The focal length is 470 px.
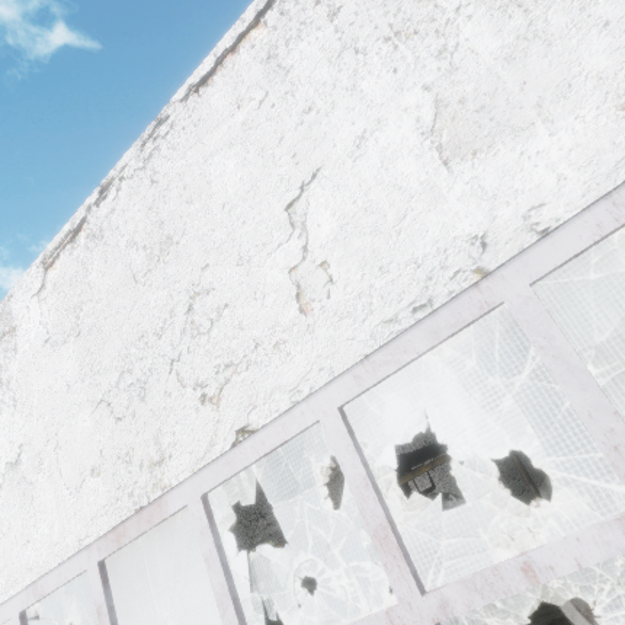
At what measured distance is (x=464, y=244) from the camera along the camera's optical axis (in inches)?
92.3

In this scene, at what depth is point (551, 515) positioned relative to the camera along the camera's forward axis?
724 cm

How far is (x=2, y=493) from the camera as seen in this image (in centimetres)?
494

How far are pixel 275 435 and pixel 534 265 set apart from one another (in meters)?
1.86

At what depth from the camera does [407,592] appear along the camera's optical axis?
241 cm

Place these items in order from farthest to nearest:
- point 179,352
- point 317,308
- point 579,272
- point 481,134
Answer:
point 579,272, point 179,352, point 317,308, point 481,134

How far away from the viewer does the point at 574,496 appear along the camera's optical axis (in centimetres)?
745

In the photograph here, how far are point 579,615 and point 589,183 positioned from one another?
325 inches

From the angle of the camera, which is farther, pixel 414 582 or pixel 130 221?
pixel 130 221

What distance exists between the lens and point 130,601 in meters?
15.5

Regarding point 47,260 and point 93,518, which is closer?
point 93,518

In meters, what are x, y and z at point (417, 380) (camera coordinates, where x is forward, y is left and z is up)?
(14.12, -3.28, -2.06)

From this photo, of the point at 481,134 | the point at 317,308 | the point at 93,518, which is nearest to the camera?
the point at 481,134

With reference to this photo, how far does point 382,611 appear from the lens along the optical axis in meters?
2.51

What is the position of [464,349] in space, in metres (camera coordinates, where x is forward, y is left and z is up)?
(13.09, -4.42, -1.06)

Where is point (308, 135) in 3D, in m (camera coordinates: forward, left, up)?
(3.05, 0.01, 1.17)

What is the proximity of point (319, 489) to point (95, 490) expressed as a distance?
71.3ft

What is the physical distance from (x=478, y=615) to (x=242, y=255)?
15141 millimetres

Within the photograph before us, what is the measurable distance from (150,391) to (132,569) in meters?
15.1

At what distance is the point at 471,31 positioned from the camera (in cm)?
242

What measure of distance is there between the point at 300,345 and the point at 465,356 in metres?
12.3

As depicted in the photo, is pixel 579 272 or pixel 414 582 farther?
pixel 579 272

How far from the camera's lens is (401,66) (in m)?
2.67
